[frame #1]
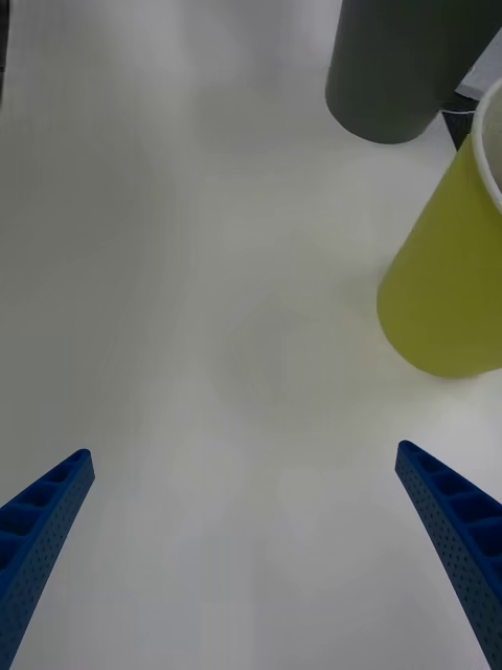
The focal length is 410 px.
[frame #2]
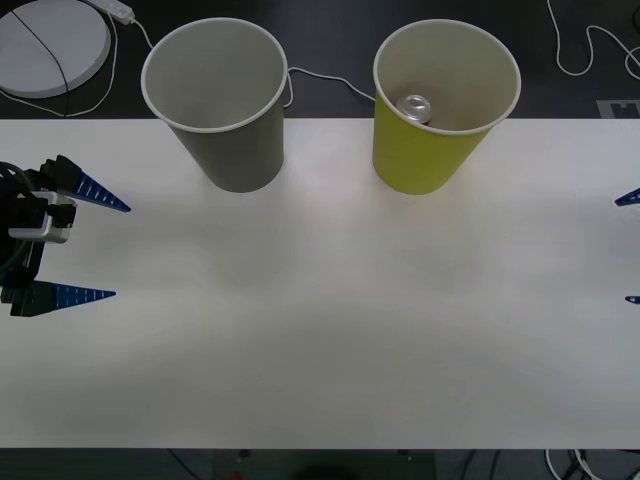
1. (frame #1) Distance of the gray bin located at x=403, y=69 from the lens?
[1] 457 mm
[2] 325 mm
1
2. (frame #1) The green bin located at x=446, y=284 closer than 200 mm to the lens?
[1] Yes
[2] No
2
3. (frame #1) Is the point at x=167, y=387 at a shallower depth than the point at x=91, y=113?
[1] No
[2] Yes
2
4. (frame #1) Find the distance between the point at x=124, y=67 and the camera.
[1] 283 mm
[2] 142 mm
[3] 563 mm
3
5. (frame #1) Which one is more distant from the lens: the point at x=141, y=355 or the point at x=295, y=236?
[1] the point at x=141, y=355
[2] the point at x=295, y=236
2
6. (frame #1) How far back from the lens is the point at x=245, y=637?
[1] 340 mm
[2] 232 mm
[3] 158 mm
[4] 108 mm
1
